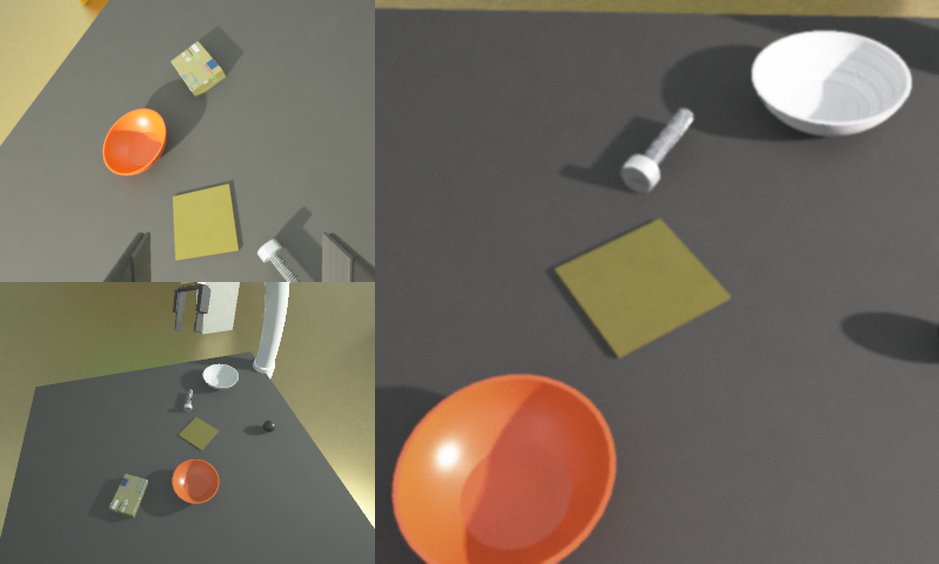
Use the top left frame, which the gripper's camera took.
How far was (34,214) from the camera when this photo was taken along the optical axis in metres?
0.605

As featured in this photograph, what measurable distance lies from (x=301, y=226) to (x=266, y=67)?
282 millimetres

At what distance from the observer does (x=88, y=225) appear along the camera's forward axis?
0.536m

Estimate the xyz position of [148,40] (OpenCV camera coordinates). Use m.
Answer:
(-0.091, -0.236, 0.696)

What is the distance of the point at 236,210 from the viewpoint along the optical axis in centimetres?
43.0

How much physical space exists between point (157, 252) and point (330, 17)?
0.496 m

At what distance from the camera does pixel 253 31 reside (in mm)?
568

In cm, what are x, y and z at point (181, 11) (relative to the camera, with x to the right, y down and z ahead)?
(-1.4, -30.6, 69.2)

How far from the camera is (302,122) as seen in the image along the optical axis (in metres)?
0.445

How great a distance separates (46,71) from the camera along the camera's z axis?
88.09 inches

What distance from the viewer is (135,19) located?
75.6 centimetres

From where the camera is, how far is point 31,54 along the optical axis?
96.50 inches

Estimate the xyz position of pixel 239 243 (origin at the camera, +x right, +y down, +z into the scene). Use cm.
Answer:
(7.4, 14.5, 40.8)

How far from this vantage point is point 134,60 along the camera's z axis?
68.5 cm

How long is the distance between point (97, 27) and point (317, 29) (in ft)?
1.903

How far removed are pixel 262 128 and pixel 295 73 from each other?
114mm
